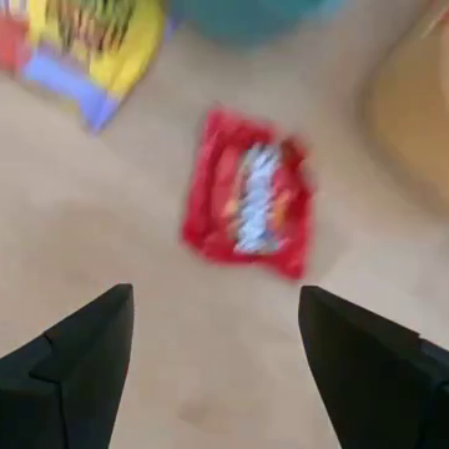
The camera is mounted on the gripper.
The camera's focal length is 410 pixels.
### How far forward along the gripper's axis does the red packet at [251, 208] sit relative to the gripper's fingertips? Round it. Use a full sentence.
The gripper's remaining advance to be level with the red packet at [251, 208] is 11 centimeters.

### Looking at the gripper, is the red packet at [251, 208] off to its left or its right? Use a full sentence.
With respect to the fingers, the red packet at [251, 208] is located on the right.

